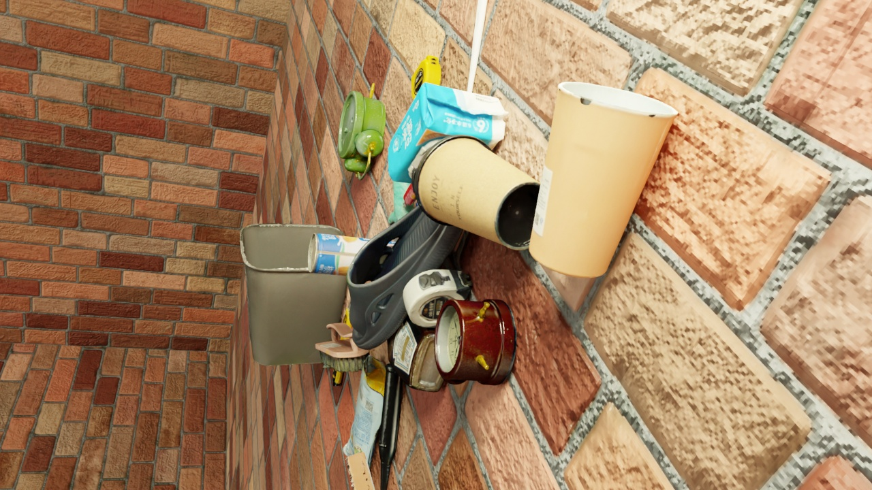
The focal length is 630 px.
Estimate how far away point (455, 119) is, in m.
0.64
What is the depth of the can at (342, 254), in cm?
84.5
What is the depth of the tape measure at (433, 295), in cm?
67.7
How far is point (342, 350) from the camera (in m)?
0.99
